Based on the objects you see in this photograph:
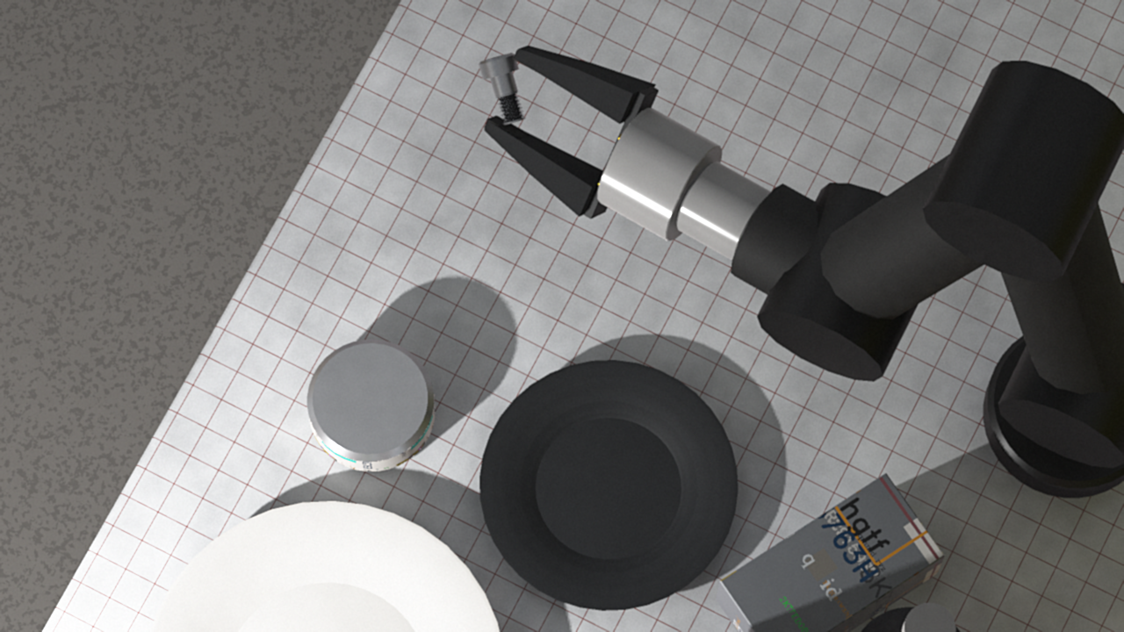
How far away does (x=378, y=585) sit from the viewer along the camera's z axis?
247.6 centimetres

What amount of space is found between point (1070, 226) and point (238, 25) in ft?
4.52

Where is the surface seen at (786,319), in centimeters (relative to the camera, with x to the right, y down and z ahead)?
(14.2, 0.2, 235.0)

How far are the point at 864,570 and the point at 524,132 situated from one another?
14.31 inches

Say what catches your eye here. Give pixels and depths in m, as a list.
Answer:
- bolt (503, 84): 2.443 m
- box (835, 567): 2.429 m

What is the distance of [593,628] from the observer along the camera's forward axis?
2.47 metres

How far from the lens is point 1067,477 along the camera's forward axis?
2469 mm

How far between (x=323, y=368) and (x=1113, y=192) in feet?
1.83

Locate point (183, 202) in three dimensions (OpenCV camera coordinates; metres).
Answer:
(-0.335, -0.101, 3.298)

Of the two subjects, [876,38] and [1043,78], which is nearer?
[1043,78]

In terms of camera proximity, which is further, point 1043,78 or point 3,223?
point 3,223

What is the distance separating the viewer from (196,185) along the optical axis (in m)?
3.30

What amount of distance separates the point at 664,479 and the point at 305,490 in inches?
9.50

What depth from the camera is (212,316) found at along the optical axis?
3267mm

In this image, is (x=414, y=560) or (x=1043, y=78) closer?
(x=1043, y=78)

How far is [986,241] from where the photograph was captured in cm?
214.0

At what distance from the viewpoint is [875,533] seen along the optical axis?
7.990 feet

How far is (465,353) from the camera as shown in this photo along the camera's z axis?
253.0cm
